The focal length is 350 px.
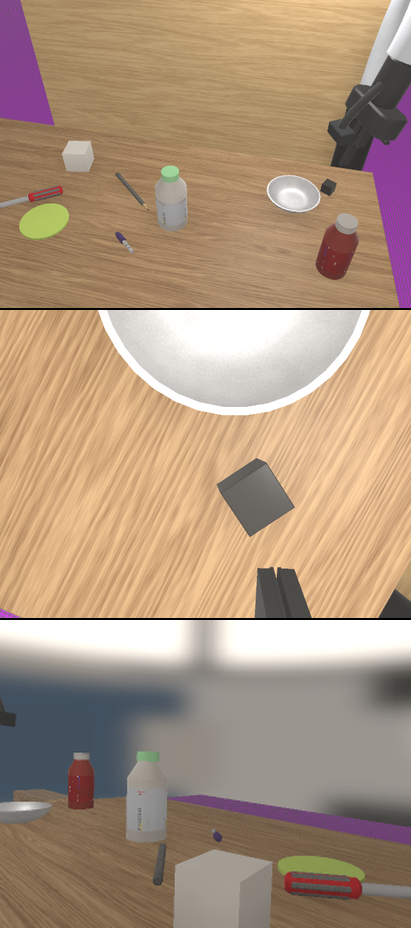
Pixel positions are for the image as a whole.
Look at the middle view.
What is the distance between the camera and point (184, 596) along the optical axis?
6.33 inches

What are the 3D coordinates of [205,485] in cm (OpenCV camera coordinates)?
(0.0, 1.0, 15.6)

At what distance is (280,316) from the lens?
0.146 meters

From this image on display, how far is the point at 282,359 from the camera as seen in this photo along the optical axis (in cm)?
14.4

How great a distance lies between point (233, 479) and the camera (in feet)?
0.471

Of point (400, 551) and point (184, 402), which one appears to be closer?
point (184, 402)

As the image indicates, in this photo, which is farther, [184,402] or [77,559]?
[77,559]

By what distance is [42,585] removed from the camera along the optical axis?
15.8 centimetres

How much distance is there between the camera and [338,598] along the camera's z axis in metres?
0.164

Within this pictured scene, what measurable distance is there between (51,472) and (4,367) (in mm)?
48

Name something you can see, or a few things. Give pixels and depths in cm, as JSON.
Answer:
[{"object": "cube", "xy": [255, 496], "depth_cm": 13.5}]

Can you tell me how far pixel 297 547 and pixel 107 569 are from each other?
88 mm

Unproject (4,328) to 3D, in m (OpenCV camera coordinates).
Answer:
(-0.084, -0.057, 0.146)

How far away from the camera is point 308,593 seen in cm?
16.3

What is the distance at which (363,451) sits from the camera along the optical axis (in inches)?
6.18

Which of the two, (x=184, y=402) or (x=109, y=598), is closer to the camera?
(x=184, y=402)

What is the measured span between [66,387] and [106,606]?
100 millimetres

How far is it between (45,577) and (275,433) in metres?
0.122
